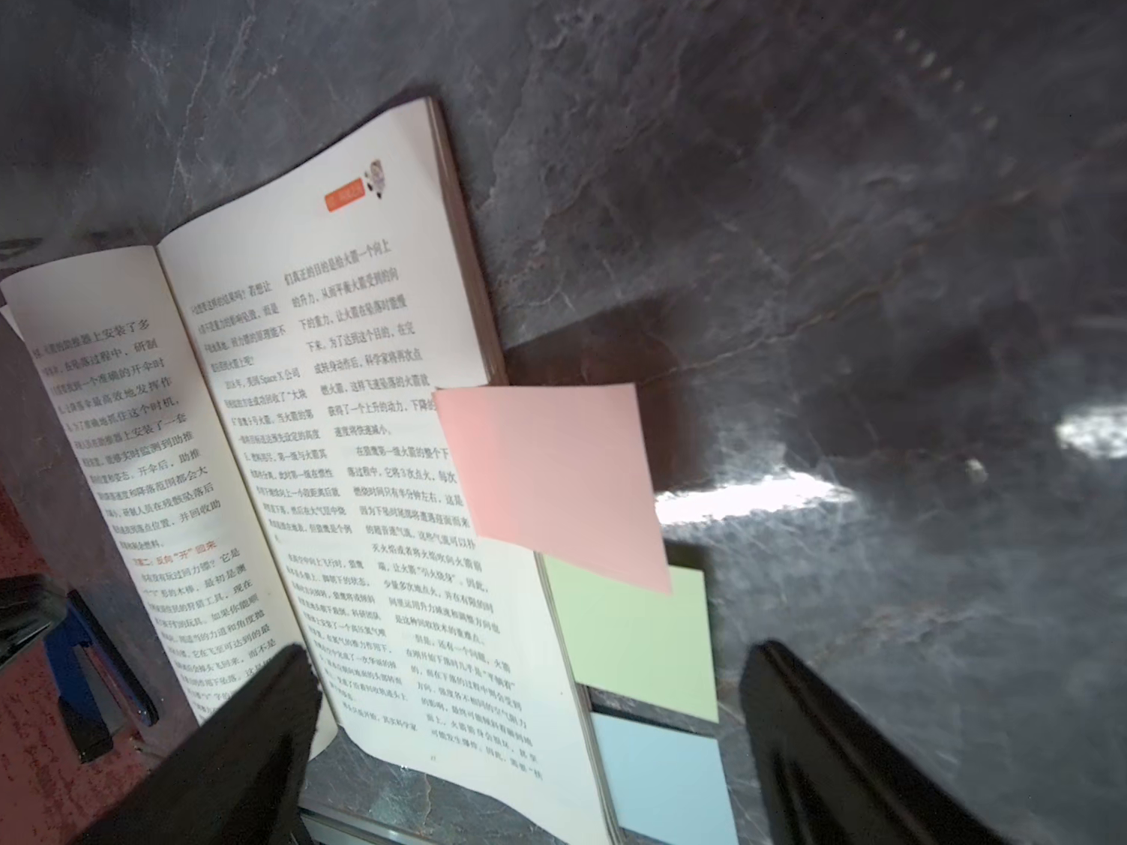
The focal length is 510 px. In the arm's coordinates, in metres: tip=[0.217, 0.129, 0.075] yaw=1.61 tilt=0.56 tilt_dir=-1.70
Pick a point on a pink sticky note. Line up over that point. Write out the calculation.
Pink sticky note: pixel (550, 459)
Spot straight below the gripper: (633, 519)
Error right in the image: about -0.028 m
Error up in the image: about 0.008 m
Image right, in the arm's axes = (cos(yaw), sin(yaw)) = (cos(1.61), sin(1.61)) = (-0.039, 0.999)
Image up, in the arm's axes = (-sin(yaw), cos(yaw)) = (-0.999, -0.039)
Move = error right * image right + error up * image up = -0.028 * (-0.039, 0.999) + 0.008 * (-0.999, -0.039) = (-0.007, -0.028) m
New position = tip + move = (0.217, 0.129) + (-0.007, -0.028) = (0.210, 0.101) m
Distance to move = sqrt((-0.007)^2 + (-0.028)^2) = 0.029 m
Already lined up (within 0.02 m)? 0.029 >= 0.02, so no
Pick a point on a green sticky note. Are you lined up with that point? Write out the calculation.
Green sticky note: pixel (635, 633)
Spot straight below the gripper: (633, 519)
Error right in the image: about 0.001 m
Error up in the image: about -0.046 m
Image right, in the arm's axes = (cos(yaw), sin(yaw)) = (cos(1.61), sin(1.61)) = (-0.039, 0.999)
Image up, in the arm's axes = (-sin(yaw), cos(yaw)) = (-0.999, -0.039)
Move = error right * image right + error up * image up = 0.001 * (-0.039, 0.999) + (-0.046) * (-0.999, -0.039) = (0.046, 0.003) m
New position = tip + move = (0.217, 0.129) + (0.046, 0.003) = (0.263, 0.132) m
Distance to move = sqrt(0.046^2 + 0.003^2) = 0.046 m
Lined up (within 0.02 m)? 0.046 >= 0.02, so no
